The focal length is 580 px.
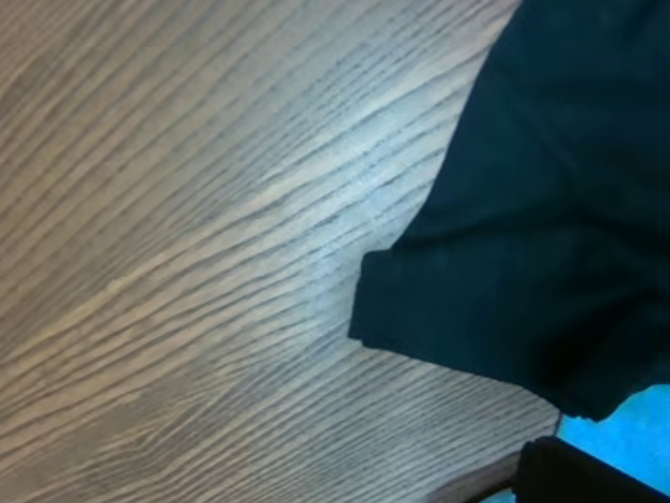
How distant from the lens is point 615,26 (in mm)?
227

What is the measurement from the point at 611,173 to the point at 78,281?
239mm

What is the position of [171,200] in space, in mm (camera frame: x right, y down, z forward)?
(-78, -24, 268)

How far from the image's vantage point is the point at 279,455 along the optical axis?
265 mm

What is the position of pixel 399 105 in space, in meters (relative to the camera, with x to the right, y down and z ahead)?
(0.025, -0.060, 0.246)

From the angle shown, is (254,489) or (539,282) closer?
(539,282)

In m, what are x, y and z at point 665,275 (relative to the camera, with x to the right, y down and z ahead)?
(0.110, 0.008, 0.216)

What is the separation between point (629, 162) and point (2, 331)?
30.0cm

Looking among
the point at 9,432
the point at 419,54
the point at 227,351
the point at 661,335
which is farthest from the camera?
the point at 9,432

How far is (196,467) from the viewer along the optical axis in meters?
0.274

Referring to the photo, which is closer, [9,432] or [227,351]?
[227,351]

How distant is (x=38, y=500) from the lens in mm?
293

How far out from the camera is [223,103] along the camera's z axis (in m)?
0.261

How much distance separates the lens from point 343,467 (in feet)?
0.852

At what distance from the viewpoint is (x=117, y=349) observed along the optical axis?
0.913 feet

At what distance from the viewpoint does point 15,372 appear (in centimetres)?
29.2

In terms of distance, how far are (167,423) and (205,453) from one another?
0.024m

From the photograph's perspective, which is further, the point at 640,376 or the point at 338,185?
the point at 338,185

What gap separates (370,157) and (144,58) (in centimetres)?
11.8

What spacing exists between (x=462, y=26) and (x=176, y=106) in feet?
0.418

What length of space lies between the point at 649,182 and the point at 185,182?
18.4cm

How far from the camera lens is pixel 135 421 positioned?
0.279m

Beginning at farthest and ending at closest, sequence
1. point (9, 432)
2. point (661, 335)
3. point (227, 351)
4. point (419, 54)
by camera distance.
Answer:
point (9, 432) → point (227, 351) → point (419, 54) → point (661, 335)
